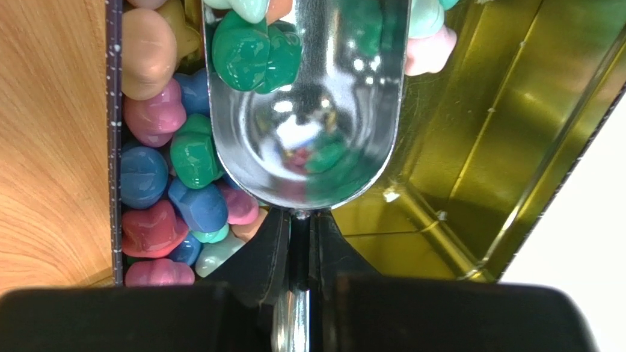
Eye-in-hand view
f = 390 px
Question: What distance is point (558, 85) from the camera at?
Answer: 16.7 cm

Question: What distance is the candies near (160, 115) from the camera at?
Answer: 13.3 cm

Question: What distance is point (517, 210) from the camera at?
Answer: 19.1 cm

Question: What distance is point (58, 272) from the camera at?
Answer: 15.7 cm

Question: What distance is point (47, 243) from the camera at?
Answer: 14.7 cm

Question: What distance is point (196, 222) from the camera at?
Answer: 15.2 cm

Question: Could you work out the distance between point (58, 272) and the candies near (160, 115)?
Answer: 8.5 cm

